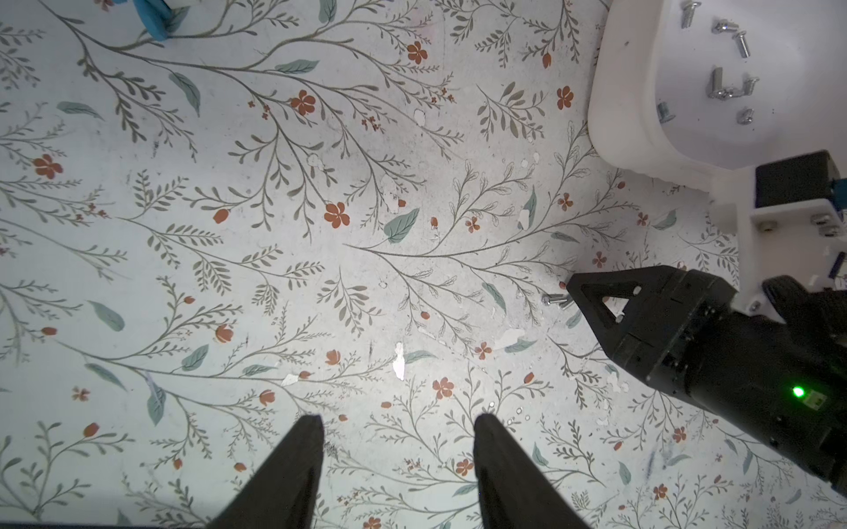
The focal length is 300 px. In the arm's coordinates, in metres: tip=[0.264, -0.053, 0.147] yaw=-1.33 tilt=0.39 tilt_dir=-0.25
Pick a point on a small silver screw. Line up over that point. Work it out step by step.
Small silver screw: at (668, 116)
Where the gripper would land: (369, 307)
Gap right in the image ≈ 0.260 m
Gap up in the image ≈ 0.147 m
Image right, in the arm's axes = (cos(yaw), sin(yaw)) = (cos(-1.33), sin(-1.33)) = (0.238, -0.971)
Image up, in the arm's axes = (-sin(yaw), cos(yaw)) = (0.971, 0.238)
Move = gap right * image right + gap up * image up = 0.260 * (0.238, -0.971) + 0.147 * (0.971, 0.238) = (0.205, -0.217) m
New position = tip + move = (0.264, -0.053) + (0.205, -0.217) = (0.469, -0.270) m
Distance to move = sqrt(0.205^2 + (-0.217)^2) = 0.299 m
Lined up before moving (within 0.02 m)? 0.299 >= 0.02, so no
